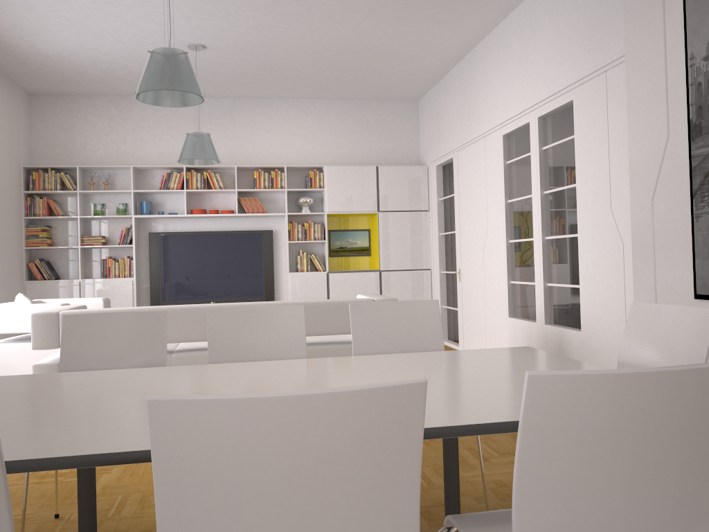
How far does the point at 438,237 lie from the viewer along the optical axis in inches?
328

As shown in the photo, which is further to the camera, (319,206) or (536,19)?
(319,206)

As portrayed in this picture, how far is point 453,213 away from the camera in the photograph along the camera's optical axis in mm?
8620

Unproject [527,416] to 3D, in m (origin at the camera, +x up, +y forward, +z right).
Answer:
(-0.30, 1.13, 0.32)

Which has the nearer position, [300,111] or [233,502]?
[233,502]

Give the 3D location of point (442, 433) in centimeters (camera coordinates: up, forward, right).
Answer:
(-44, 151, 22)

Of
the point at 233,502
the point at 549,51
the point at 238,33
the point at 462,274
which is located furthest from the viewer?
the point at 462,274

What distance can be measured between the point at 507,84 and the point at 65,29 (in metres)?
4.38

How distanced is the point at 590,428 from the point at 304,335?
79.0 inches

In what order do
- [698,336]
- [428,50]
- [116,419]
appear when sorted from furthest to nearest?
1. [428,50]
2. [698,336]
3. [116,419]

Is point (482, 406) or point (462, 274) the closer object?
point (482, 406)

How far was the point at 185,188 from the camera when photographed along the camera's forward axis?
322 inches

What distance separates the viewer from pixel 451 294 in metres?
8.52

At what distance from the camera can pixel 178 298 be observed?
8.31 meters

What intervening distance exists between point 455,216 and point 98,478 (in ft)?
17.4

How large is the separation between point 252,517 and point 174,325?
139 inches

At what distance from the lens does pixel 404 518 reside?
113cm

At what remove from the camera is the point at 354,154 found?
29.3 ft

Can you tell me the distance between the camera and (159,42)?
6.45 metres

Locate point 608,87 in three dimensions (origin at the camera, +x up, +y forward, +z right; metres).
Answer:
(1.18, 4.39, 1.82)

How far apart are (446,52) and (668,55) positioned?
3767 mm

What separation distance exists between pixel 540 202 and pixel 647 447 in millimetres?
4498

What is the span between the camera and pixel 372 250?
8.86 metres
